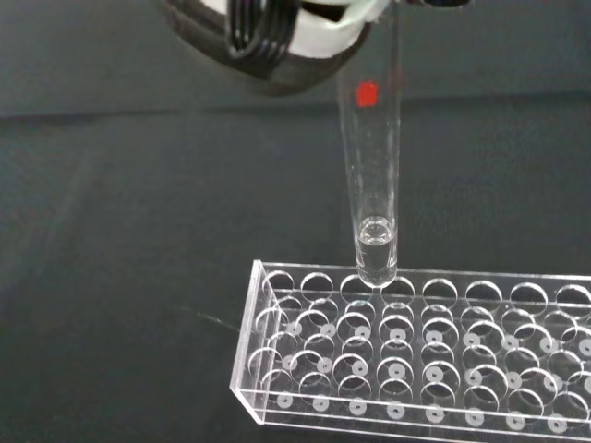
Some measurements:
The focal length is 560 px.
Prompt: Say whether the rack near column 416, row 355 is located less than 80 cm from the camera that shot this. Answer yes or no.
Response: yes

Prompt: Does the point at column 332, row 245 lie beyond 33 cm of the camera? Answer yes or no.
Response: yes

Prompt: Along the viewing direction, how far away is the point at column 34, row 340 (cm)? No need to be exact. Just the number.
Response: 43

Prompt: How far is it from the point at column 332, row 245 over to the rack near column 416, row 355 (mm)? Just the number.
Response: 106

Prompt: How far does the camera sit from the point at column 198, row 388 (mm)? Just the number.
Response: 391

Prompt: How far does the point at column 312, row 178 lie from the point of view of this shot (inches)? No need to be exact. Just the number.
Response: 19

